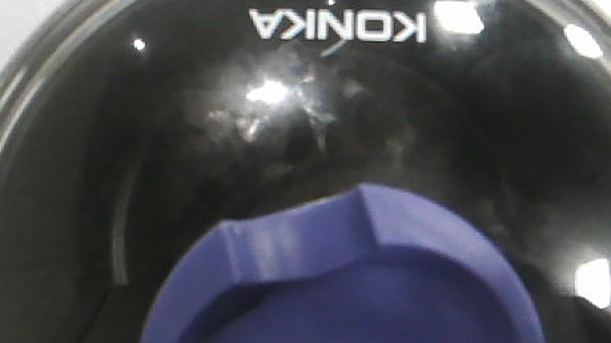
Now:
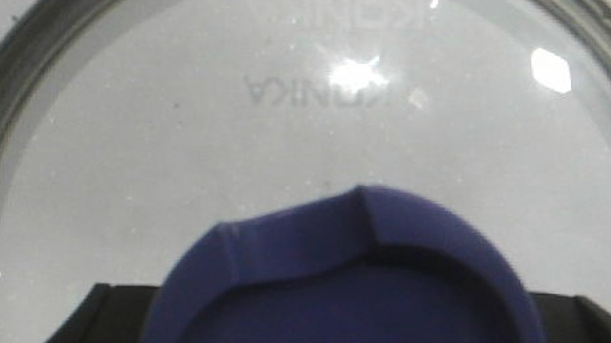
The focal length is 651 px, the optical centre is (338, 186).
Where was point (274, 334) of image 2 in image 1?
moved
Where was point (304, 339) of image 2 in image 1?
moved
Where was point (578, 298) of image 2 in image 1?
on the gripper
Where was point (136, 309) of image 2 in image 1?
on the gripper
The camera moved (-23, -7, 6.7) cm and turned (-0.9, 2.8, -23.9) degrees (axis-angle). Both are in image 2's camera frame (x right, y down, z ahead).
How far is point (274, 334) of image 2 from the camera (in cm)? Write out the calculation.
In image 1: it moved, so can't triangulate
Estimated depth ≈ 8.5 cm
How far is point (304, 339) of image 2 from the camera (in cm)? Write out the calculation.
In image 1: it moved, so can't triangulate
Estimated depth ≈ 8.5 cm
